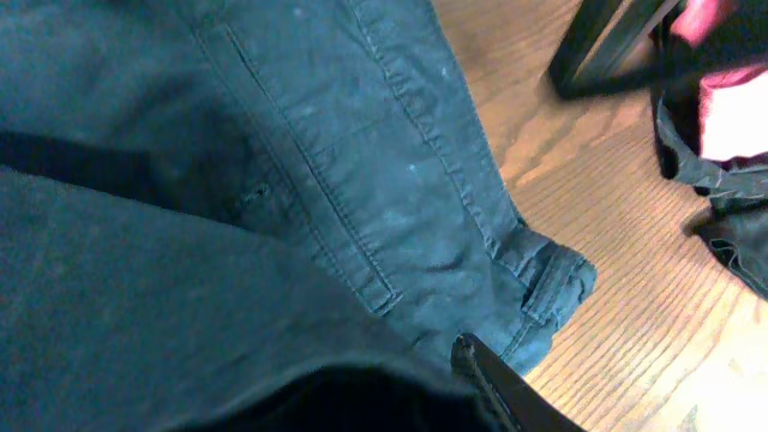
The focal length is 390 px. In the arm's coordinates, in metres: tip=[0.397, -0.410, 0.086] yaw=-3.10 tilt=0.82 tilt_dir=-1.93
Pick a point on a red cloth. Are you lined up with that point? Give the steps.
Red cloth: at (735, 89)
Going straight down, the gripper lands at: (307, 342)
Error right in the image ≈ 0.273 m
Error up in the image ≈ 0.168 m
Image right, in the arm's axes = (cos(yaw), sin(yaw)) = (cos(-3.10), sin(-3.10)) = (-0.999, -0.042)
Image up, in the arm's axes = (-sin(yaw), cos(yaw)) = (0.042, -0.999)
Move = error right × image right + error up × image up = 0.273 × (-0.999, -0.042) + 0.168 × (0.042, -0.999) = (-0.266, -0.179) m
New position = tip + move = (0.397, -0.410) + (-0.266, -0.179) = (0.131, -0.589) m
Length of the move = √((-0.266)² + (-0.179)²) = 0.321 m
Lined up (within 0.02 m)? 0.321 ≥ 0.02, so no
